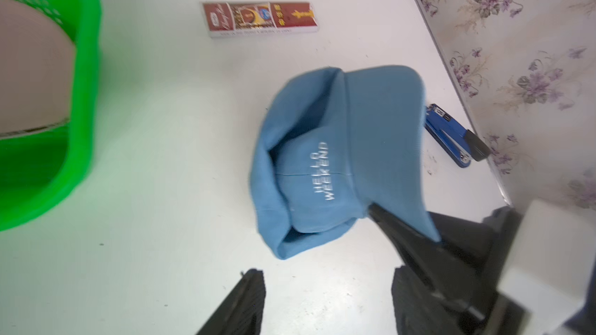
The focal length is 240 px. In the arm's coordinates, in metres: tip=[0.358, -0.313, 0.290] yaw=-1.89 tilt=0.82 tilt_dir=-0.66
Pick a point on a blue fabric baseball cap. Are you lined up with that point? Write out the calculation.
Blue fabric baseball cap: at (338, 150)
Spot straight below the gripper: (273, 239)
Offset right in the picture ≈ 0.031 m
Offset up in the picture ≈ 0.070 m
Picture right, in the arm's axes = (cos(yaw), sin(yaw)) = (cos(-1.89), sin(-1.89)) = (-0.314, -0.949)
Picture up, in the arm's axes = (-sin(yaw), cos(yaw)) = (0.949, -0.314)
Move = offset right * picture right + offset up * picture up = 0.031 * (-0.314, -0.949) + 0.070 * (0.949, -0.314) = (0.057, -0.051) m
New position = tip + move = (0.358, -0.313) + (0.057, -0.051) = (0.415, -0.364) m
Length of the move = sqrt(0.057^2 + (-0.051)^2) = 0.076 m
Lined up (within 0.02 m)? 0.076 >= 0.02, so no
